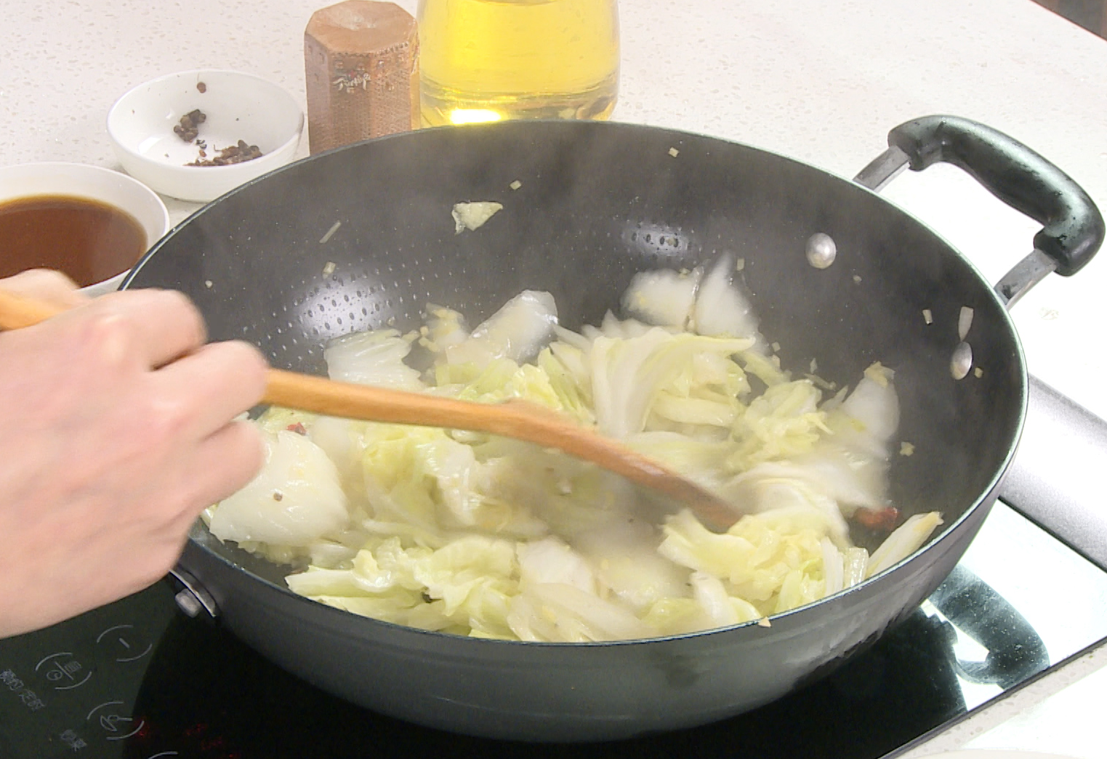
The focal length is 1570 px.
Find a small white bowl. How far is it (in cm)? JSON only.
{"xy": [218, 131], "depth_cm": 78.2}
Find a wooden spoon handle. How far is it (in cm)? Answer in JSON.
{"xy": [490, 423], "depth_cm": 55.8}
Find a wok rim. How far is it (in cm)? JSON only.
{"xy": [717, 631], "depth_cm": 46.9}
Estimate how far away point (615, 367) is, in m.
0.69
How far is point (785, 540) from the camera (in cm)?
59.3
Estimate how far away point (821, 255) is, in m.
0.69
